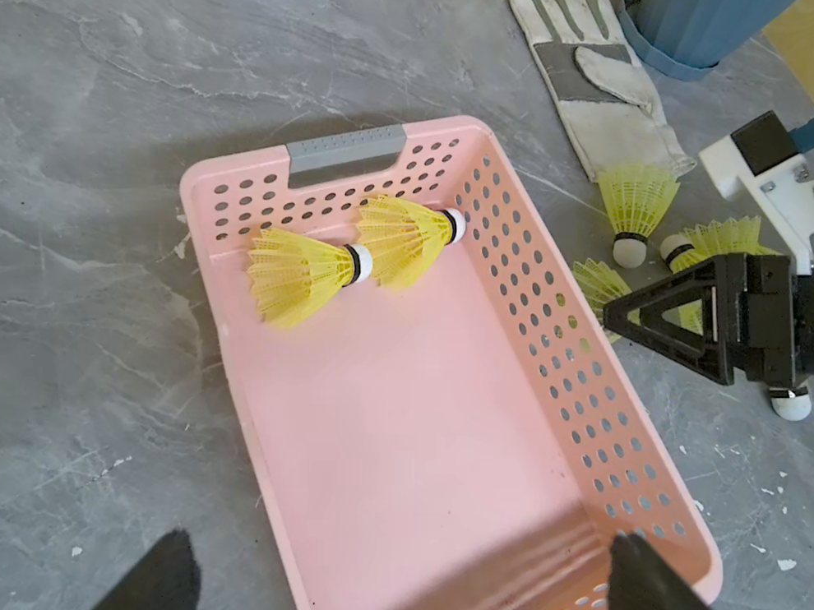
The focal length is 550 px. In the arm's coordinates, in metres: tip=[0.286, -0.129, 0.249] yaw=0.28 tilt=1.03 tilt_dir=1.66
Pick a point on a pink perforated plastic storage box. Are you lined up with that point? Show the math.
Pink perforated plastic storage box: pixel (456, 447)
Where the gripper would land if lowered straight down: (261, 588)
Error right in the picture ≈ 0.117 m
Error up in the picture ≈ 0.075 m
Picture right, in the arm's axes = (cos(yaw), sin(yaw)) = (cos(0.28), sin(0.28)) = (0.961, 0.276)
Picture up, in the arm's axes = (-sin(yaw), cos(yaw)) = (-0.276, 0.961)
Move = error right * picture right + error up * picture up = 0.117 * (0.961, 0.276) + 0.075 * (-0.276, 0.961) = (0.092, 0.104) m
Goal = tip + move = (0.286, -0.129) + (0.092, 0.104) = (0.378, -0.025) m
Length of the move = sqrt(0.092^2 + 0.104^2) = 0.139 m
Lined up (within 0.02 m)? 0.139 >= 0.02, so no
